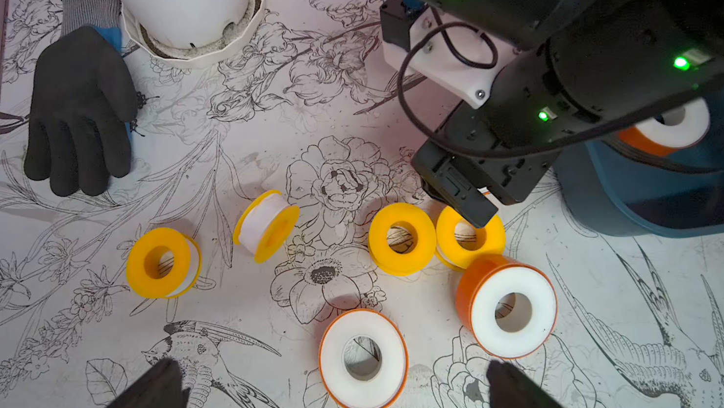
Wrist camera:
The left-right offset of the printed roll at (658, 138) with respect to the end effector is 0.288 m to the right.
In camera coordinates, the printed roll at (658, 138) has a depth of 0.295 m.
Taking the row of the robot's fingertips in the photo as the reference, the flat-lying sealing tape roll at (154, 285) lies above it.
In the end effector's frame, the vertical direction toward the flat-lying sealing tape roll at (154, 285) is down.
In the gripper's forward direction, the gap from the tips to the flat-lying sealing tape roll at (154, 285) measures 0.161 m.
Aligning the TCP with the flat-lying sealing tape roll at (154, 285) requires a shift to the left.
